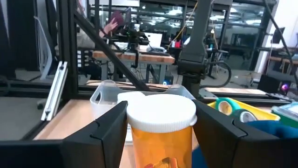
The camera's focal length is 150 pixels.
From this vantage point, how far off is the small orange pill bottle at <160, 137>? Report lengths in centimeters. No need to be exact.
8 centimeters
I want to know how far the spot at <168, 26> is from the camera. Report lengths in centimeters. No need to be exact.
412 centimeters
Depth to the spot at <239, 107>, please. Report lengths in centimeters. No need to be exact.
32 centimeters
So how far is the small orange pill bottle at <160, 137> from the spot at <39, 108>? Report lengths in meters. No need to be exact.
0.39 meters
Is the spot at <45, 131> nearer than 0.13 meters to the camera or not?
no
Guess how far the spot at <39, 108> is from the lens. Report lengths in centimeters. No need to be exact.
36 centimeters
